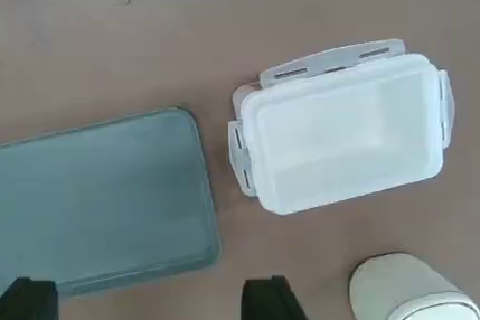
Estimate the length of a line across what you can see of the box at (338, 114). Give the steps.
Actual size ~ 18.2 cm
Edge pixels: (322, 52), (359, 196)
Size in the image = sqrt((359 - 322)**2 + (196 - 52)**2) = 149 px
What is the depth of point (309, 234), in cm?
66.1
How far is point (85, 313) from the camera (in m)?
0.68
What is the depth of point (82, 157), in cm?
60.1
